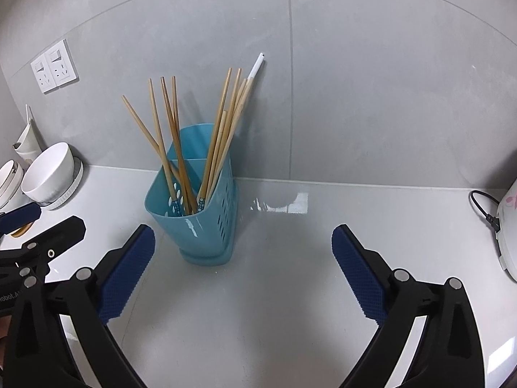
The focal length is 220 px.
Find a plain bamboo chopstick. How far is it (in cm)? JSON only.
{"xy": [218, 117], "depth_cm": 25.2}
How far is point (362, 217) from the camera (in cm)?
32.2
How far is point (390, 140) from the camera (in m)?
0.29
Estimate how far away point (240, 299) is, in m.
0.26
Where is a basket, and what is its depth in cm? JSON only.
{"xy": [202, 235], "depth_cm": 23.7}
